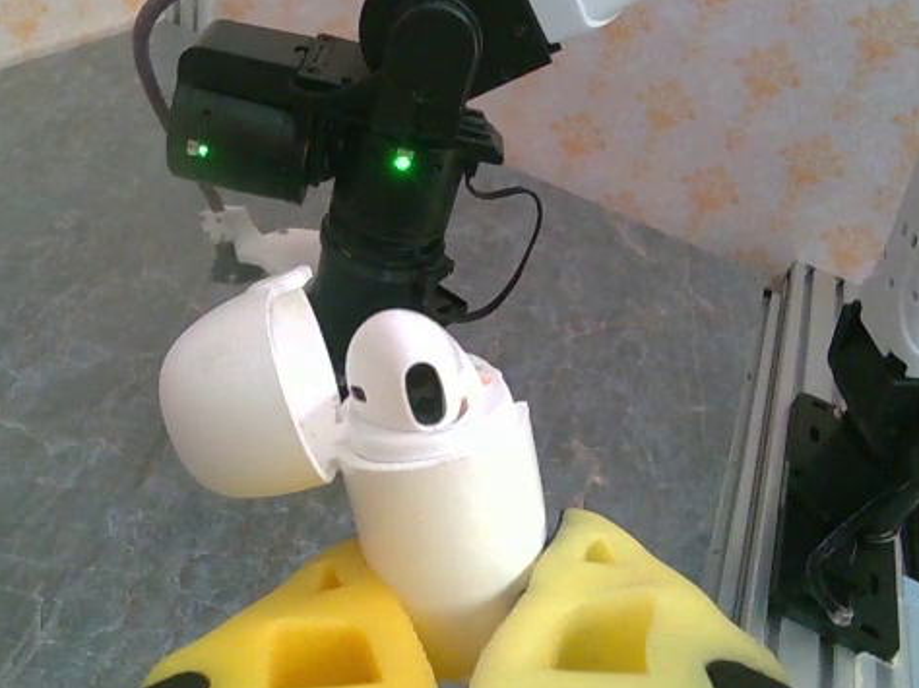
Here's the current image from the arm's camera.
Told to pick the object farther right in the photo, which should the robot choose: the lid or the seated earbud at <408, 380>?
The seated earbud
If the arm must approach the lid from the side without crossing over the seated earbud at <408, 380> in the image, should it come from the left or right?
Left
